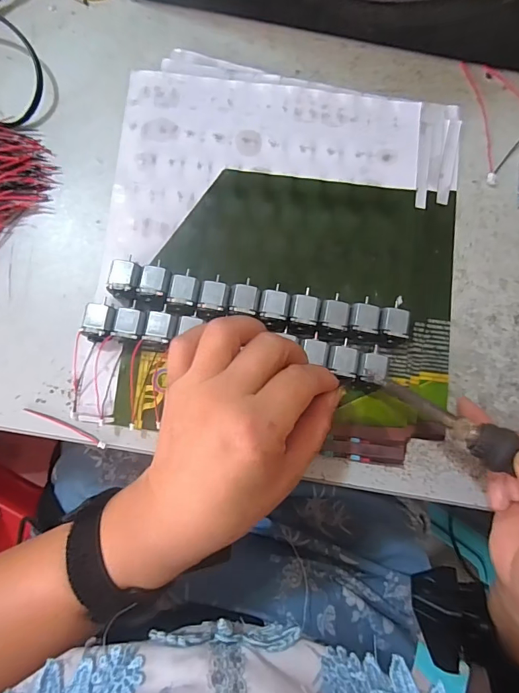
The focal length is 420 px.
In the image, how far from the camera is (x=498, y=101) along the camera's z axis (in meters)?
0.31

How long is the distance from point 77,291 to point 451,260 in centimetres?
26.0

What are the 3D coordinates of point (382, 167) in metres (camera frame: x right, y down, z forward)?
(0.088, -0.127, 0.297)

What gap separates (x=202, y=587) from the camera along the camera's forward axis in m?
0.32

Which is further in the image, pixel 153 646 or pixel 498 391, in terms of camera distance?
pixel 498 391

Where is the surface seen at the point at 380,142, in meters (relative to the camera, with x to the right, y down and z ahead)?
(0.087, -0.146, 0.300)

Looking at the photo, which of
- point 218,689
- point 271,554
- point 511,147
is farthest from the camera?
point 271,554

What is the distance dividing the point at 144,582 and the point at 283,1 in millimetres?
383

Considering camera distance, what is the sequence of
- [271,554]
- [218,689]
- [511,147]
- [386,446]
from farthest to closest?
[271,554] > [511,147] > [386,446] > [218,689]

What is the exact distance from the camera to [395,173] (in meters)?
0.30

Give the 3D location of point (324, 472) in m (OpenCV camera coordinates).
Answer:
(0.042, 0.082, 0.272)

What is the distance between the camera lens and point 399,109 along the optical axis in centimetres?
30.3

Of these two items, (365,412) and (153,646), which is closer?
(153,646)

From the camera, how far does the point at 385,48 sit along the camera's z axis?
0.31m

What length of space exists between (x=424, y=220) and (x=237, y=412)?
20.2 cm

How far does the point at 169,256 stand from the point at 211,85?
13.3 cm

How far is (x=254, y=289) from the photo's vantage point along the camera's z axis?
268mm

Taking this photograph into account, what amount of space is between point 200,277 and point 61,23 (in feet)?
0.73

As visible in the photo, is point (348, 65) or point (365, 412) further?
point (348, 65)

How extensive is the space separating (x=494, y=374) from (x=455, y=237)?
10.0 cm

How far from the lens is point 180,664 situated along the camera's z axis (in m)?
0.19

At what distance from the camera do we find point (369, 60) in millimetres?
313

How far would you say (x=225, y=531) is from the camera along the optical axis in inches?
8.08
